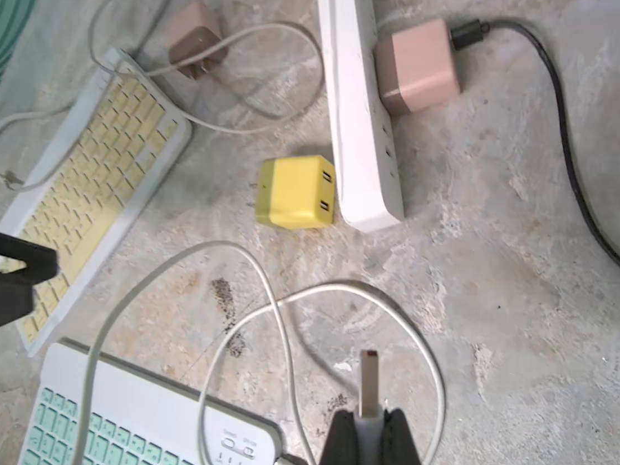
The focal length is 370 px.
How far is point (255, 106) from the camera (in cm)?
30.4
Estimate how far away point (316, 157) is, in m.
0.244
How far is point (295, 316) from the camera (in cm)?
25.1
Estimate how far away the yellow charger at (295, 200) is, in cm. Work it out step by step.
Real size ~ 4.4 cm
Edges: (295, 157), (295, 228)
Apparent size = 228 - 157 = 71 px
Depth = focal length * real size / apparent size = 370 * 4.4 / 71 = 22.9 cm
